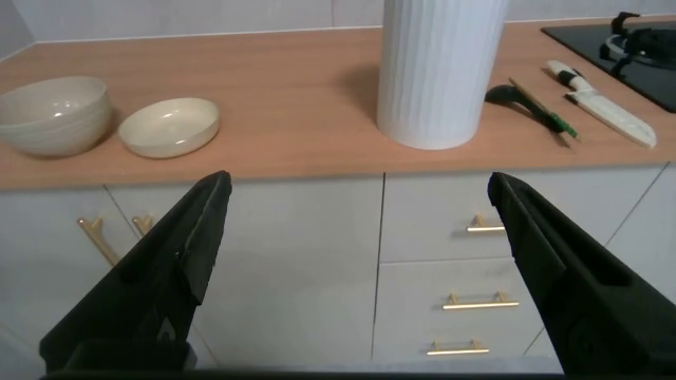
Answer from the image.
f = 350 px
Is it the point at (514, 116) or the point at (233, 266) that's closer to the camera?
The point at (514, 116)
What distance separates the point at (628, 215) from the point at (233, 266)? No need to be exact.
57 centimetres
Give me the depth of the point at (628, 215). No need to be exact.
47 centimetres
